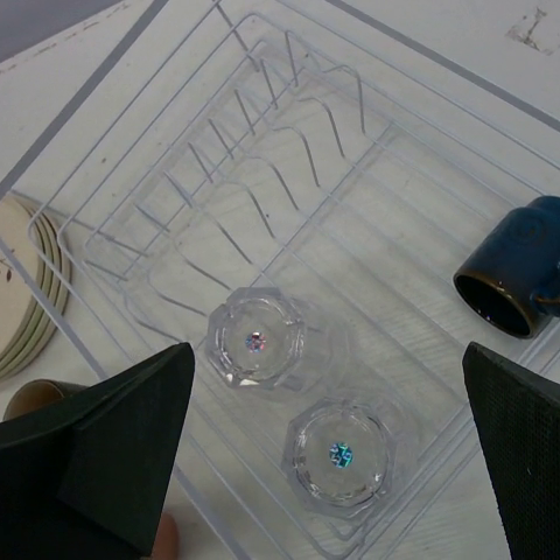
To push the dark blue cup at <525, 277> away from the brown cup at <37, 393>, should I put my hand on the right or left side of the dark blue cup at <525, 277>, as seen from the camera?
[A] right
[B] left
-> [B] left
To stop the dark blue cup at <525, 277> from being pushed sideways into the brown cup at <37, 393>, which side of the dark blue cup at <525, 277> should a stopper go on, left or right, as the camera sees it?
[A] right
[B] left
-> [B] left
